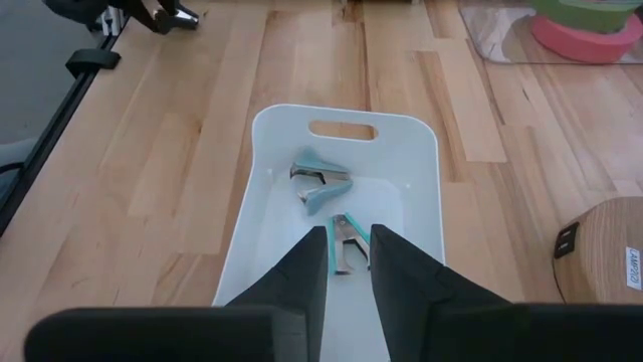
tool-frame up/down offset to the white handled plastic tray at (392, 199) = down 6.2 centimetres
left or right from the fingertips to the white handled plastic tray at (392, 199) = right
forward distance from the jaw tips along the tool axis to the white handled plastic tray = 17.8 centimetres
